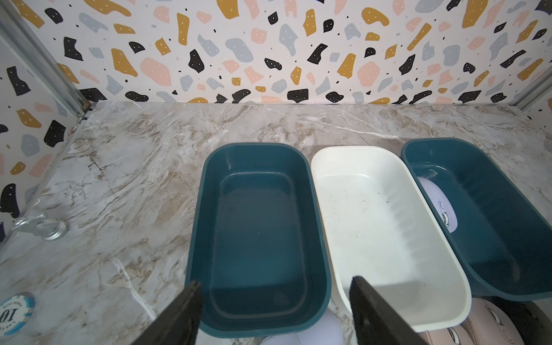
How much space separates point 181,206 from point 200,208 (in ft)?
0.293

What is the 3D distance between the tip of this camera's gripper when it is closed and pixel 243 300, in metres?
0.192

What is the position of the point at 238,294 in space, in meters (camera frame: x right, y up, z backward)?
(-0.045, -0.144, -0.259)

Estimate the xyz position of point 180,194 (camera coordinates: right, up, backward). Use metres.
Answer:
(-0.160, -0.024, -0.336)

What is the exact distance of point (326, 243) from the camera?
0.245m

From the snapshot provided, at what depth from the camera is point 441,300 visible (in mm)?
249

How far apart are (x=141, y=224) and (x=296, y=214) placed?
24.8 centimetres

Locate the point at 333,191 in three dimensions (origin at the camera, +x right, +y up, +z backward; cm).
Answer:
(11.2, -2.1, -35.4)

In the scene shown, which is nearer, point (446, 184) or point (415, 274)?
point (415, 274)

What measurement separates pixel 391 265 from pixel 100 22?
0.629m

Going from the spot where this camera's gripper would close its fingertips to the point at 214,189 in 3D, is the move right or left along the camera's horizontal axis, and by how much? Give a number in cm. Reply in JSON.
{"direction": "left", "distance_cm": 9.6}

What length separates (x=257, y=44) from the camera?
404mm

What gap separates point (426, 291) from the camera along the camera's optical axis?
272 mm

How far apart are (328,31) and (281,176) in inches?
11.87

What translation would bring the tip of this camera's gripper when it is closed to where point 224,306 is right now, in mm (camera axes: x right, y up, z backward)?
(-63, -103, -154)

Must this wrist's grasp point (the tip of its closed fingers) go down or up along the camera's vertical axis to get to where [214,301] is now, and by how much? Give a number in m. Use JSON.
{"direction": "down", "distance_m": 0.097}

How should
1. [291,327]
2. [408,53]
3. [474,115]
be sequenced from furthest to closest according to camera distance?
[474,115] → [408,53] → [291,327]

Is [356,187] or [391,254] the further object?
[356,187]

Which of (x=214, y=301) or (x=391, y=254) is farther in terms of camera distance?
(x=391, y=254)

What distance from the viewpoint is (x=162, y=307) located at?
25.1cm

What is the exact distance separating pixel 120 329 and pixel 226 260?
0.467ft

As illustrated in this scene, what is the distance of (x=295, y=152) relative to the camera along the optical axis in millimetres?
316

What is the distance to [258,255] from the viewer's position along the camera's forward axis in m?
0.286

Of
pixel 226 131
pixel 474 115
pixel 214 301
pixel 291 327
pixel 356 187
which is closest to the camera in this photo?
pixel 291 327

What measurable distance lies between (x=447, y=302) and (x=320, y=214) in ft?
0.600

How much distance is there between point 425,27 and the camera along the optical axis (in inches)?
16.19

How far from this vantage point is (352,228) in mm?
321
